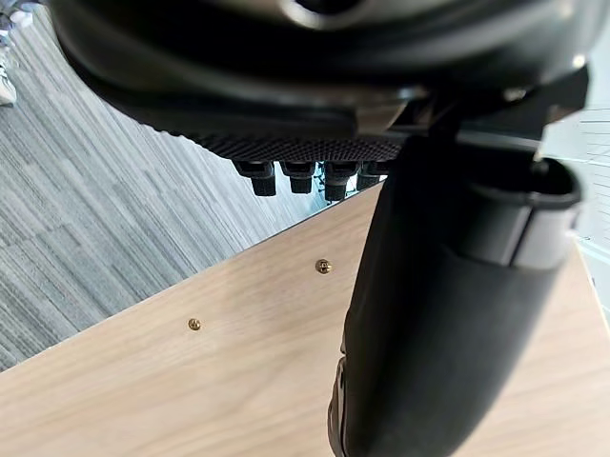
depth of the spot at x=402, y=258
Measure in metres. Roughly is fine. From the lens, the spot at x=402, y=258 is about 0.05m away.
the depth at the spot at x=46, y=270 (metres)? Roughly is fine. The spot at x=46, y=270 lies at roughly 0.76m from the camera.
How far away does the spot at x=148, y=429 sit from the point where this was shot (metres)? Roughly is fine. From the lens, the spot at x=148, y=429 is about 0.21m away.
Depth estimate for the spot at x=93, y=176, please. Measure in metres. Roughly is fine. The depth of the spot at x=93, y=176 is 0.94m.
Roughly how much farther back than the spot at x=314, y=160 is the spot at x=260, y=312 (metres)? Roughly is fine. Compared with the spot at x=314, y=160, the spot at x=260, y=312 is farther from the lens by 0.10m.
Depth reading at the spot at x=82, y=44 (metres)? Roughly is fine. From where the picture was taken, the spot at x=82, y=44 is about 0.04m away.
